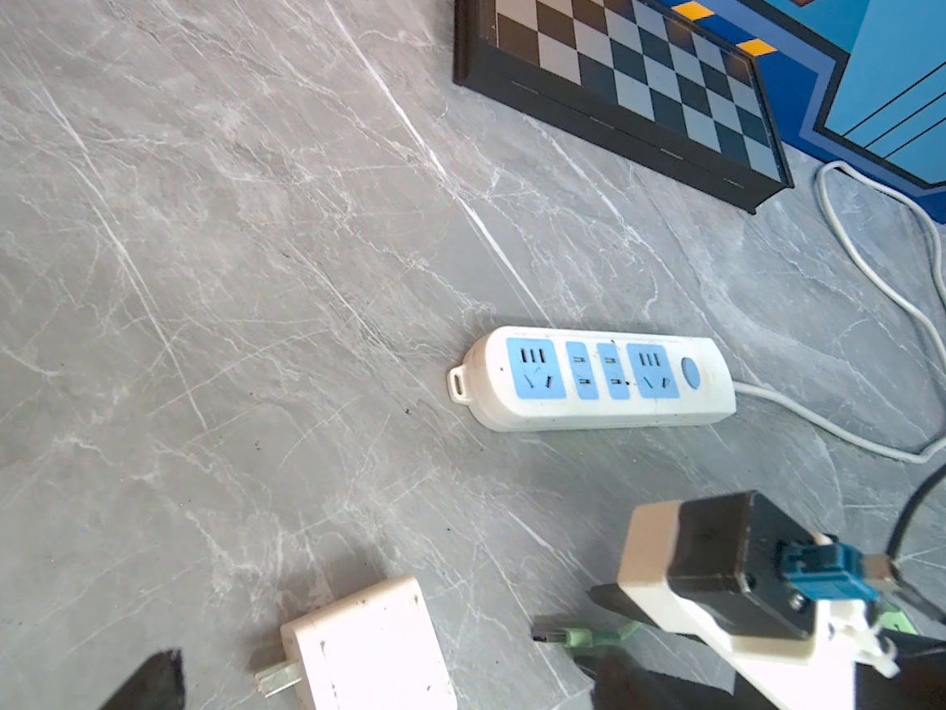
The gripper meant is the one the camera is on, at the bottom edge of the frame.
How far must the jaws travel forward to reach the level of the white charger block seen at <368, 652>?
8.4 centimetres
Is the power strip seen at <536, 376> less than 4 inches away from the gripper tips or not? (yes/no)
no
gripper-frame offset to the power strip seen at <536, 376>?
7.9 centimetres to the right, 5.1 centimetres down and 20.5 centimetres forward
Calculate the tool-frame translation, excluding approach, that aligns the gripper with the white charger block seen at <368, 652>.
1.0 centimetres to the left and 10.3 centimetres down
